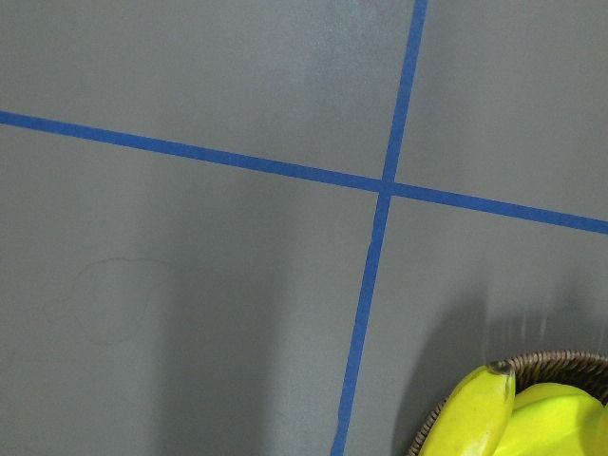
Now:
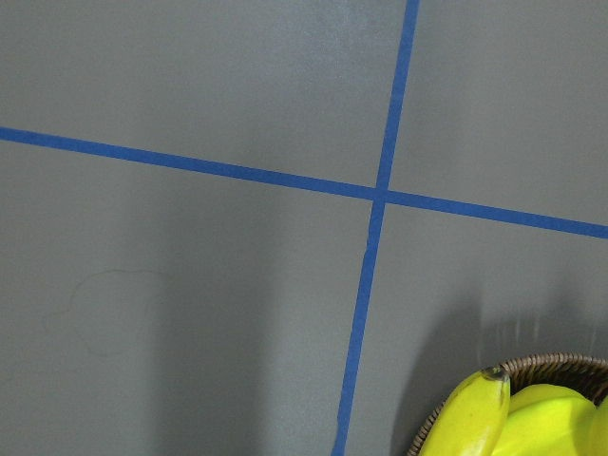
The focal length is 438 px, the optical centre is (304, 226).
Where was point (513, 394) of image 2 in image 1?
[518, 392]
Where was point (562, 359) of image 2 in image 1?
[569, 356]
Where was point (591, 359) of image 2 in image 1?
[599, 357]
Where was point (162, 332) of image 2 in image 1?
[163, 321]
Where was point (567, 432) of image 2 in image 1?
[573, 431]
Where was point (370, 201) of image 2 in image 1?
[376, 194]
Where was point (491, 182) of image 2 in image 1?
[499, 177]
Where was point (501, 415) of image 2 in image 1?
[505, 410]
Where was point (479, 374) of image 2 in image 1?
[484, 368]
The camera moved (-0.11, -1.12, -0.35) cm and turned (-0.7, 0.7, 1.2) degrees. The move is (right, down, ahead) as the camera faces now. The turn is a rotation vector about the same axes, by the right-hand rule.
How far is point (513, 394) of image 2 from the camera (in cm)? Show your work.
Same point in image 1: (518, 392)
Lens distortion: small
Corrected for the turn = (518, 392) rotated by (0.7, -0.7, -1.2) degrees = (514, 381)
Disparity in y = 381 - 394 = -13 px
Pixels from centre = 381 - 226 = 155 px
Depth = (focal length · move down - pixels from centre · move ahead) / disparity = (438 · (-1.12) - 155 · (-0.35)) / (-13) = (-490.56 - (-54.25)) / (-13) = -436.31 / (-13) = 33.6 cm
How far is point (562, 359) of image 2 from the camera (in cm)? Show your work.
Same point in image 1: (569, 356)
Lens distortion: small
Corrected for the turn = (569, 356) rotated by (0.7, -0.7, -1.2) degrees = (563, 344)
Disparity in y = 344 - 359 = -15 px
Pixels from centre = 344 - 226 = 118 px
Depth = (focal length · move down - pixels from centre · move ahead) / disparity = (438 · (-1.12) - 118 · (-0.35)) / (-15) = (-490.56 - (-41.3)) / (-15) = -449.26 / (-15) = 30.0 cm
